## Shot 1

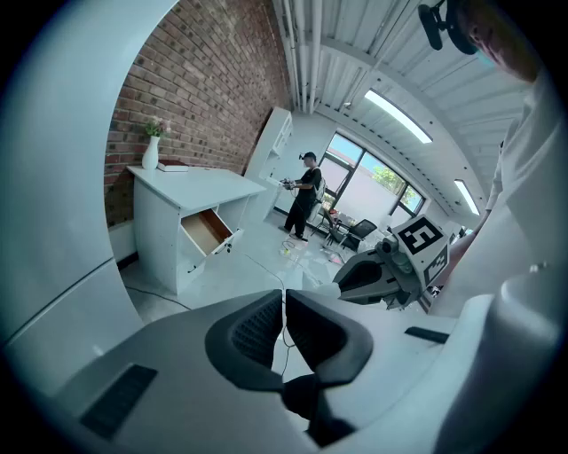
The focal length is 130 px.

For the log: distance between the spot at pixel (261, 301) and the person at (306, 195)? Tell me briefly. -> I get 2.64 m.
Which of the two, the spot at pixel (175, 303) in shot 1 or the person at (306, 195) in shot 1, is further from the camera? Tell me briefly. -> I'd go with the person at (306, 195) in shot 1.
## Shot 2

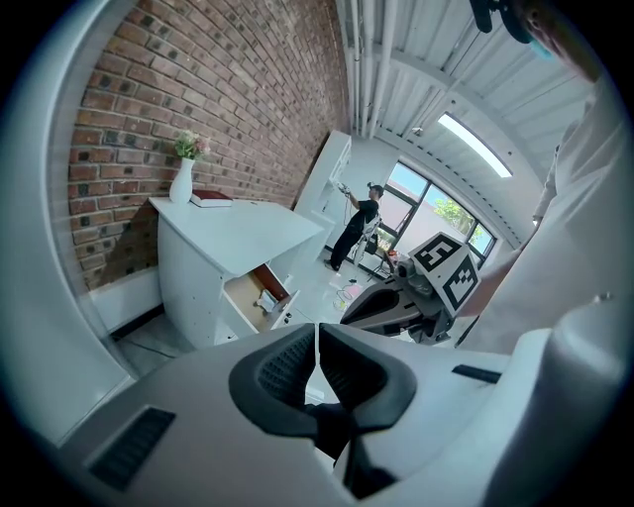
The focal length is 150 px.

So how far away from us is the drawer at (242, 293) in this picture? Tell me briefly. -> 0.71 m.
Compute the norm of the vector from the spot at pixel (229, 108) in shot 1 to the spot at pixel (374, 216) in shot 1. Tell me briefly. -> My estimate is 4.86 m.
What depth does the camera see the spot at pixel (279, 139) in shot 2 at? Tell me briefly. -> The spot at pixel (279, 139) in shot 2 sits about 1.22 m away.
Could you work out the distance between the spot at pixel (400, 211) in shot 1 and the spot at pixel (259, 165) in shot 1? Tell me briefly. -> They're about 4.92 m apart.
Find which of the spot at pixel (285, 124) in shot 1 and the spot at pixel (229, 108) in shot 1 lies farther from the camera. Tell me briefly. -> That would be the spot at pixel (285, 124) in shot 1.
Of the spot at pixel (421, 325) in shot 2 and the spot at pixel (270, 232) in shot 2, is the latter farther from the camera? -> Yep
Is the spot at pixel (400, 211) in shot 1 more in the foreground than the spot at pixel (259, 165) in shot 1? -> Nope
